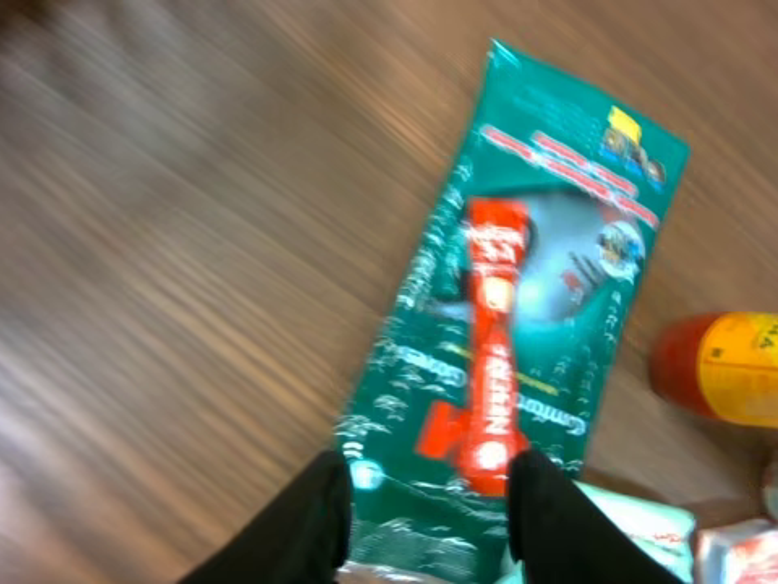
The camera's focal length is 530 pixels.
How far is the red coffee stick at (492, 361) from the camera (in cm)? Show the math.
Actual size: about 15.5 cm
Endpoints: (487, 495), (500, 200)
Apparent size = sqrt((500 - 487)^2 + (495 - 200)^2) = 295 px
Distance from the camera = focal length * actual size / apparent size = 530 * 15.5 / 295 = 27.8 cm
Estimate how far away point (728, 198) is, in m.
0.348
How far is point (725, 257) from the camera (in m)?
0.343
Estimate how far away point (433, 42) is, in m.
0.307
